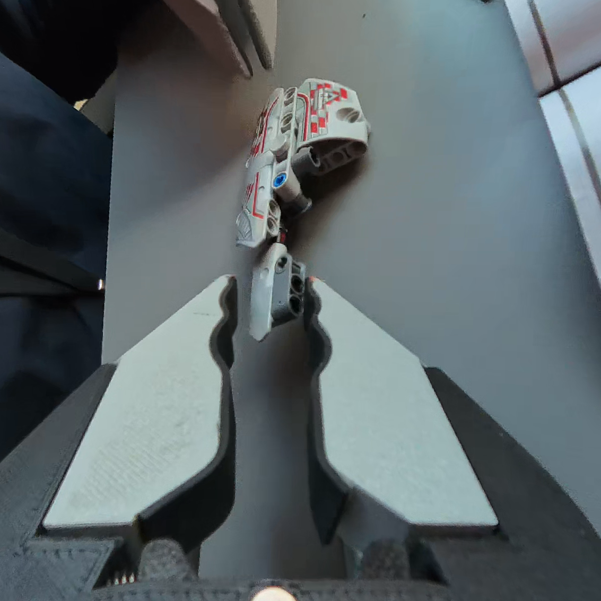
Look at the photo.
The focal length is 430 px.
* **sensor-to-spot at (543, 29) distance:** 11.7 centimeters
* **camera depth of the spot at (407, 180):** 14.8 centimeters
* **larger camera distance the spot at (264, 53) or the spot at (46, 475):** The spot at (264, 53)
